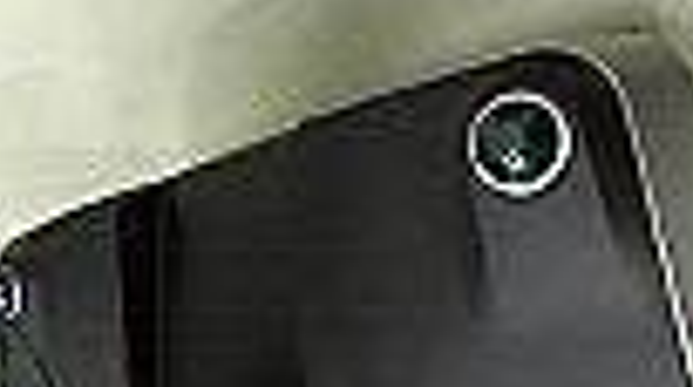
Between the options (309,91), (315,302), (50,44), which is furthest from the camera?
(50,44)

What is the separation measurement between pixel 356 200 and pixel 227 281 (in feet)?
0.580

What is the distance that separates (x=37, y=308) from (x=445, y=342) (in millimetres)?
442

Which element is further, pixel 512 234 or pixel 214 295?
pixel 214 295

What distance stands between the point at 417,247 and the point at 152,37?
2.280 ft

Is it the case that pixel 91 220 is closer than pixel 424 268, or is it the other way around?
pixel 424 268

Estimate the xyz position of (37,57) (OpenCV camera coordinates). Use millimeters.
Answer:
(-533, -236, 1096)

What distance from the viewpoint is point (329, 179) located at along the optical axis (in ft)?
1.278

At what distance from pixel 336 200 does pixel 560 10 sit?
0.333 metres

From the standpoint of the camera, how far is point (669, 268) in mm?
272

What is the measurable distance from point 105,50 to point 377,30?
50.3 centimetres

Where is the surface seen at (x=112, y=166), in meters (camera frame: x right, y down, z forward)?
(-0.367, -0.043, 0.991)

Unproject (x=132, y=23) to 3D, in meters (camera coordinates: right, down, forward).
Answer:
(-0.316, -0.254, 0.933)

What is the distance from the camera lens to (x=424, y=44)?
0.656 meters

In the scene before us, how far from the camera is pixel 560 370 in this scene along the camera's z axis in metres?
0.299

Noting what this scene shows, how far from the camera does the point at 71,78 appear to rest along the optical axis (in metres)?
1.038

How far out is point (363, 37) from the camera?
69.9 centimetres

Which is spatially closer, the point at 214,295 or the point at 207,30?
the point at 214,295

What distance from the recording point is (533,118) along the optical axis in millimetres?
298

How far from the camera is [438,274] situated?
0.340 metres

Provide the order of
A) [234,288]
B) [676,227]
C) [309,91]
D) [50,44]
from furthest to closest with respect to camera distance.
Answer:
1. [50,44]
2. [309,91]
3. [234,288]
4. [676,227]

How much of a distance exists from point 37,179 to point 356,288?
36.74 inches

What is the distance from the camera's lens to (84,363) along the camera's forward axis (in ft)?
1.805
